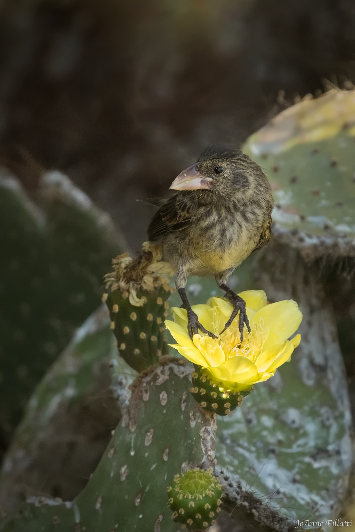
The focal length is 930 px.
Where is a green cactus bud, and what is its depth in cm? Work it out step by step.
Position in the image: (139, 306)
Edge pixels: (139, 371), (144, 242)
Span in the image = √((144 - 139)² + (371 - 242)²) = 129 px
Real span ≈ 6.3 cm
Depth = focal length · real span / span in the image = 930 · 6.3 / 129 = 45.4 cm
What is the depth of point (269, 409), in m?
0.585
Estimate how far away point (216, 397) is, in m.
0.389
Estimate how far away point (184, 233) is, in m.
0.460
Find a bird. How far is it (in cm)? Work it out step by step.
Position in the image: (214, 224)
Edge pixels: (192, 336), (229, 146)
Span in the image = √((229 - 192)² + (336 - 146)²) = 194 px
Real span ≈ 9.2 cm
Depth = focal length · real span / span in the image = 930 · 9.2 / 194 = 44.1 cm
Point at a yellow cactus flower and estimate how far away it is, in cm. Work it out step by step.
Position in the image: (229, 345)
Edge pixels: (171, 345), (298, 334)
Span in the image = √((298 - 171)² + (345 - 334)²) = 127 px
Real span ≈ 5.3 cm
Depth = focal length · real span / span in the image = 930 · 5.3 / 127 = 38.8 cm
